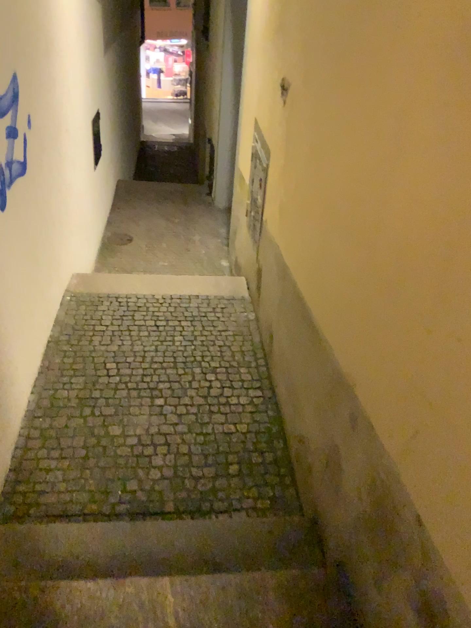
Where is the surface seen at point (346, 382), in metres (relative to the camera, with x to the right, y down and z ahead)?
(0.38, 0.26, 1.76)

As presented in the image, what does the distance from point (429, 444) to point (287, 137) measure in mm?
1950

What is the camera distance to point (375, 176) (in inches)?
59.4

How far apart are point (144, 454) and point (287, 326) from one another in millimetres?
943

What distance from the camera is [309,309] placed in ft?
7.28

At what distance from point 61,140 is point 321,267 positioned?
230 centimetres

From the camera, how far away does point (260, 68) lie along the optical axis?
12.6ft

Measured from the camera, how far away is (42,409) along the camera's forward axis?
2707 mm

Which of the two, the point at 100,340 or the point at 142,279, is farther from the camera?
the point at 142,279

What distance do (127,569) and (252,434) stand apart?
1.05 m

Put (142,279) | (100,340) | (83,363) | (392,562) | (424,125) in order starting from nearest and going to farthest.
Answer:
1. (424,125)
2. (392,562)
3. (83,363)
4. (100,340)
5. (142,279)

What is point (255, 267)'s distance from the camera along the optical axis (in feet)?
12.6

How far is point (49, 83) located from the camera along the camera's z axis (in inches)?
124

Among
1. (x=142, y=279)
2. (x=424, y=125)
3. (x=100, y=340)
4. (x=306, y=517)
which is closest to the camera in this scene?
(x=424, y=125)

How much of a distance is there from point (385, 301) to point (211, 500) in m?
1.27

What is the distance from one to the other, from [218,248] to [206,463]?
2751 mm

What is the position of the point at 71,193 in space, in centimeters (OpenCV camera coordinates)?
(-121, -84, 385)

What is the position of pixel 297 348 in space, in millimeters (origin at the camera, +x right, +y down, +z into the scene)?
(289, 191, 2404)

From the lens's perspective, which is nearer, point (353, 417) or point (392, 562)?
point (392, 562)

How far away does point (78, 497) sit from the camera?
2.24 m

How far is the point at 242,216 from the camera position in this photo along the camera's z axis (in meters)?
4.30

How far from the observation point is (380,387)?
4.80 feet
